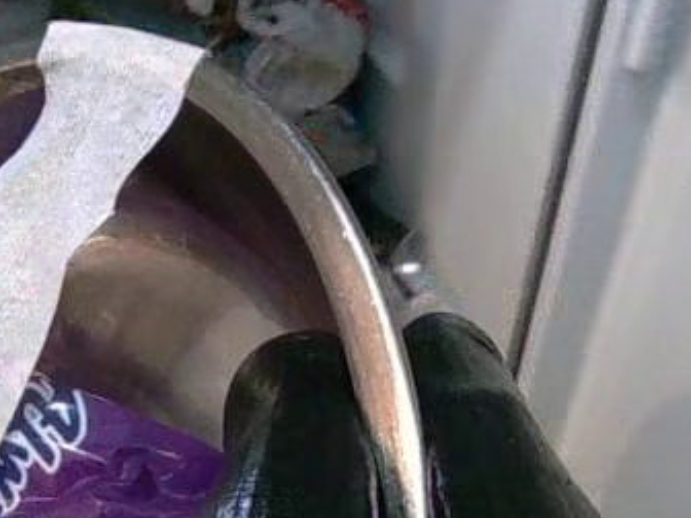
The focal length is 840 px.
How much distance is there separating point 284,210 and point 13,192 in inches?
1.86

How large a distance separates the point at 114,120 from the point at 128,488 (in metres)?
0.049

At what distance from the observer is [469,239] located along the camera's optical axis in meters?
0.458

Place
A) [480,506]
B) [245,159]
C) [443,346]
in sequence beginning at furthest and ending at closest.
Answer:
[245,159], [443,346], [480,506]

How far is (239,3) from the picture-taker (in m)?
0.484

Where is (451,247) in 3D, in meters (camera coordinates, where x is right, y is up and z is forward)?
(0.059, 0.006, 0.478)

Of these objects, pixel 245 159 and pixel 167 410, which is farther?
pixel 167 410

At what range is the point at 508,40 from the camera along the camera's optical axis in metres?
0.403

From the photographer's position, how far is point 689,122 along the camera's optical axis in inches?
11.86

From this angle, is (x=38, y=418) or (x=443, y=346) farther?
(x=38, y=418)

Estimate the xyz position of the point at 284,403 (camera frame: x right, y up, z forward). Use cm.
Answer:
(-0.5, -1.3, 7.3)

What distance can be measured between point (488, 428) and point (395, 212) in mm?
462

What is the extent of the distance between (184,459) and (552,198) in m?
0.304

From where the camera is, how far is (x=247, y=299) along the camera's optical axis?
133 millimetres

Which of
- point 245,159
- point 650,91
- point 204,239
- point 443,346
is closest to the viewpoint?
point 443,346

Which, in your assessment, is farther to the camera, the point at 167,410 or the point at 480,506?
the point at 167,410

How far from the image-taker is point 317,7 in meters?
0.482

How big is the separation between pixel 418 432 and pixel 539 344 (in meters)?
0.349

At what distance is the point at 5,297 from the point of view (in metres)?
0.113

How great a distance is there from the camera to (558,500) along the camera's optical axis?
0.063 metres

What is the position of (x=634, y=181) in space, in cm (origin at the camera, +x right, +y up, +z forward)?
(11.1, 2.9, 33.0)

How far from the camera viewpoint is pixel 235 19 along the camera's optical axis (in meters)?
0.489
